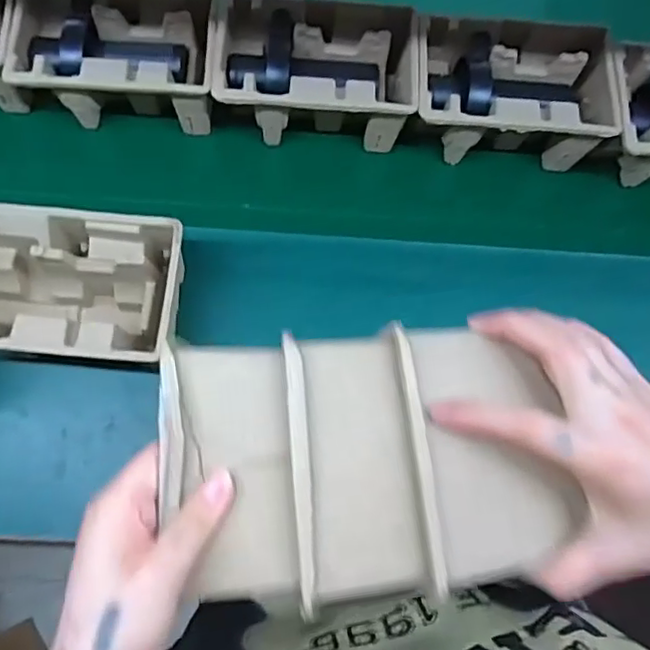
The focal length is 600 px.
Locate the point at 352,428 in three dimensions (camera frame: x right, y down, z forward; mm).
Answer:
(14, 54, 320)

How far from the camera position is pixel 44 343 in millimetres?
540

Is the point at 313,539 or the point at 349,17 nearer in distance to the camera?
the point at 313,539

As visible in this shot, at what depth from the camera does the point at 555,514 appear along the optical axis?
1.008 ft

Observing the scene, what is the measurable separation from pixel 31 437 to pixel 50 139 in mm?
446

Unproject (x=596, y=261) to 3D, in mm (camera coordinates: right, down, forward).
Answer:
(344, -81, 771)

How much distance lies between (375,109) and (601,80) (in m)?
0.266

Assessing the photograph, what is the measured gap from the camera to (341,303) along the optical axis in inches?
30.21

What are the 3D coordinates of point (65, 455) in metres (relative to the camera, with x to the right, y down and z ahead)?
(-0.269, 0.135, 0.618)

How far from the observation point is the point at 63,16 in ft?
2.158

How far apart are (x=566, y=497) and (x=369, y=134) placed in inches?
20.39

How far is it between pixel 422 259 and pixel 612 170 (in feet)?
0.839

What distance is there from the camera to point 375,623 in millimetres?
364

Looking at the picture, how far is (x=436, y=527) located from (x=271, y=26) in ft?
1.865

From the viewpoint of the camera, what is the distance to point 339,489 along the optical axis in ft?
1.038

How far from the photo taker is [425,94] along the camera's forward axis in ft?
2.128

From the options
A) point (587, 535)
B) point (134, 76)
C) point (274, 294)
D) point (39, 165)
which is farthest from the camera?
point (39, 165)

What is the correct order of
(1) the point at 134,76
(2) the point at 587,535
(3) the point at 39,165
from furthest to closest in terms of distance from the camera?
(3) the point at 39,165 > (1) the point at 134,76 > (2) the point at 587,535

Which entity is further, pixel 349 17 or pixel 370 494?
pixel 349 17

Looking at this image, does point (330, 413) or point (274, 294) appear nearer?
point (330, 413)

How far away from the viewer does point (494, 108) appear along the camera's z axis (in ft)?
2.149

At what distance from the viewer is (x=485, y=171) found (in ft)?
2.559

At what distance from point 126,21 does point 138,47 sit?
41 millimetres
